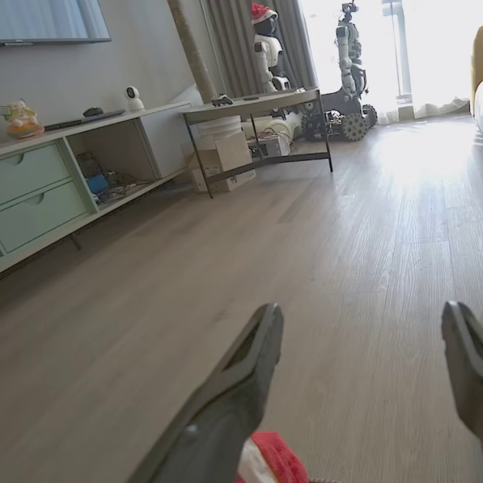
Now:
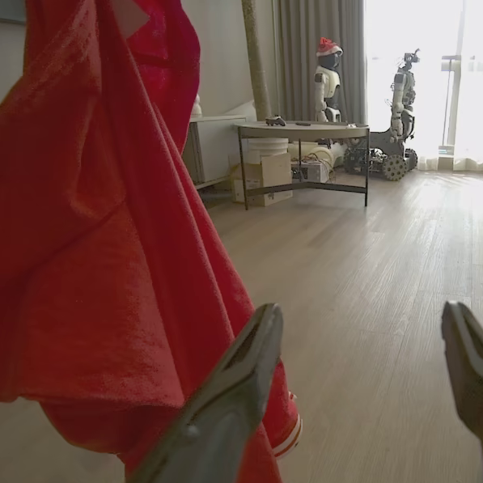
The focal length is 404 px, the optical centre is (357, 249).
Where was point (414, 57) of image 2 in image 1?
[352, 6]
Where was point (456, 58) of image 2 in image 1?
[397, 0]
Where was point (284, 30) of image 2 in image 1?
[213, 3]
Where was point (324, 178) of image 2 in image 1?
[284, 151]
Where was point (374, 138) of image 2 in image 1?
[328, 100]
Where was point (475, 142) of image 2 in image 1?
[431, 86]
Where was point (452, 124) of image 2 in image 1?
[405, 70]
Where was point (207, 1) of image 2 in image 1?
out of view
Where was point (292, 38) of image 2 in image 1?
[223, 10]
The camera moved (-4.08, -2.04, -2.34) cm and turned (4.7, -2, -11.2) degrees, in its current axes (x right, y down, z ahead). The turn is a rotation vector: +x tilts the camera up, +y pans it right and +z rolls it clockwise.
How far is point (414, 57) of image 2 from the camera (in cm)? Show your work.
Same point in image 1: (352, 6)
Lens distortion: small
With the camera's turn undone = (352, 6) rotated by (-4.7, 2, 11.2) degrees = (408, 53)
Parallax in x = 408 - 414 = -6 px, too small to triangulate
Estimated depth: about 318.6 cm
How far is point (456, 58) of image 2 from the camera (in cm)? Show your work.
Same point in image 1: (397, 0)
Lens distortion: small
With the camera's turn undone = (397, 0) rotated by (-4.7, 2, 11.2) degrees = (452, 55)
Parallax in x = 452 - 456 = -4 px, too small to triangulate
Estimated depth: about 360.5 cm
